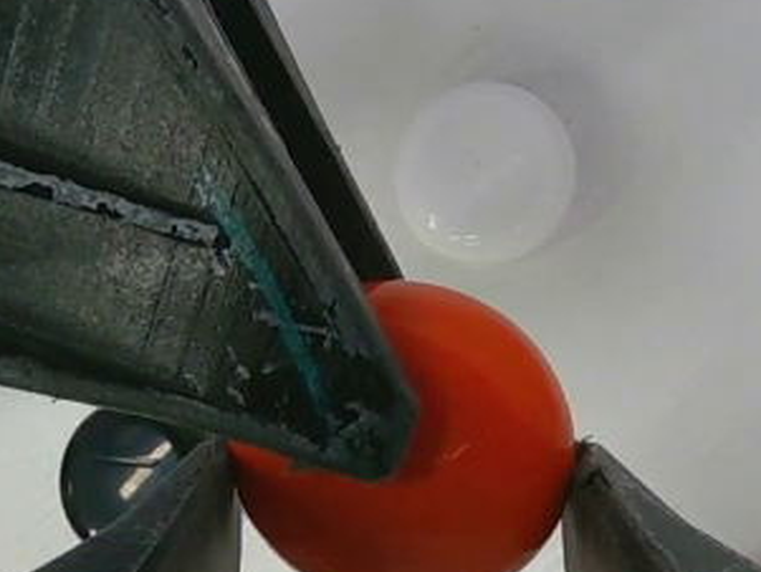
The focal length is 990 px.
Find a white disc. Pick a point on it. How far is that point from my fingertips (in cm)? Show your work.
Where the fingertips would meet: pixel (407, 461), depth ≈ 14.9 cm
White disc: pixel (486, 173), depth ≈ 26.2 cm
Ahead = object depth − fingertip depth = 26.2 − 14.9 = 11.3 cm
Right of the fingertips ≈ 2.0 cm
Down from the fingertips ≈ -6.4 cm
Straight-line distance = √(ahead² + right² + down²) = √(11.3² + 2.0² + (-6.4)²) = 13.1 cm
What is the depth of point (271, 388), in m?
0.12
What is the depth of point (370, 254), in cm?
14.7
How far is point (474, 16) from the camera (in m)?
0.28
